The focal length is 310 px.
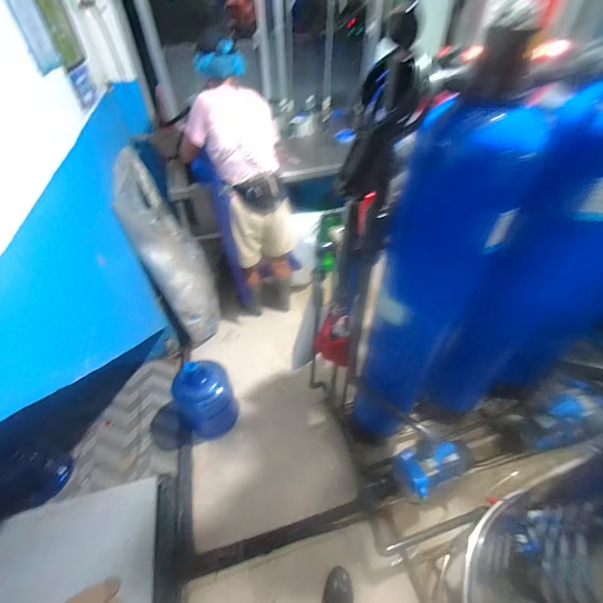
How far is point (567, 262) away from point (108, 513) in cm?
203.2

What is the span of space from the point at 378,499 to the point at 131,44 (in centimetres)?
244.0

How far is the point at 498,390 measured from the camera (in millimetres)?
1455

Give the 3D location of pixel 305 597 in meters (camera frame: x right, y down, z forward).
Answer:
(0.014, 1.139, 1.158)

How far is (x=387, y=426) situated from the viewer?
141.5 cm

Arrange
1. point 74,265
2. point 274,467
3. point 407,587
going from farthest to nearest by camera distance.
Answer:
point 274,467, point 407,587, point 74,265

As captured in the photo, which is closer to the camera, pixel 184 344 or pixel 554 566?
pixel 554 566

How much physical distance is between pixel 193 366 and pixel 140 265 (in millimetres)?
526

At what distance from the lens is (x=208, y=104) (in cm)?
127.8

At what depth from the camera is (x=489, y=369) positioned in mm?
1469

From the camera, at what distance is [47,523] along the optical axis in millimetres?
1192

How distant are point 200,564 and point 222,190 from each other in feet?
5.155

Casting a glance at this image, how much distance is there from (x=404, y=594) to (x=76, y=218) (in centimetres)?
175.0

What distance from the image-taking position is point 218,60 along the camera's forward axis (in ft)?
4.247

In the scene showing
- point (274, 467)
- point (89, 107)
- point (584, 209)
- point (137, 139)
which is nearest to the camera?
point (584, 209)

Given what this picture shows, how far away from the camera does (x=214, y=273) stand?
1.962m

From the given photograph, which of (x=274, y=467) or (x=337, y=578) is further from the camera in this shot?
(x=274, y=467)

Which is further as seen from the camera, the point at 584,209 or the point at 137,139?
the point at 137,139

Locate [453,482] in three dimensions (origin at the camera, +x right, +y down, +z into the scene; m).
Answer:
(0.666, 0.792, 1.326)

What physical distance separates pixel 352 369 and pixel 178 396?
0.805 m

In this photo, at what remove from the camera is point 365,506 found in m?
1.320

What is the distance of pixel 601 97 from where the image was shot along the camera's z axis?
0.669 meters

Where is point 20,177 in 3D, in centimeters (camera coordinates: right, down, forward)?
(-68.6, -30.2, 80.1)
